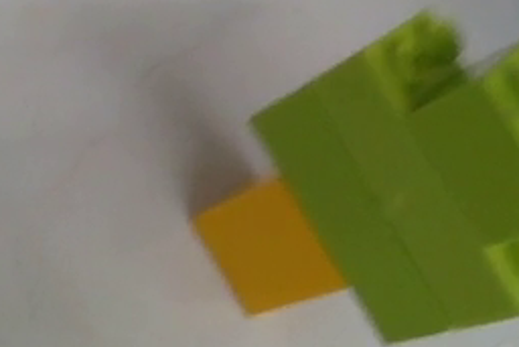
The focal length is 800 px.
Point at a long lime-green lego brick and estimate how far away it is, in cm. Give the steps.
Position in the image: (451, 254)
Endpoints: (326, 76), (502, 319)
Apparent size = sqrt((502 - 326)**2 + (319 - 76)**2) = 300 px
Physical size ~ 6.2 cm
Depth = focal length * physical size / apparent size = 800 * 6.2 / 300 = 16.5 cm
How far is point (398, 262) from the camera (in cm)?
17.3
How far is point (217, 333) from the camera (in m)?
0.207
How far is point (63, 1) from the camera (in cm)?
21.7
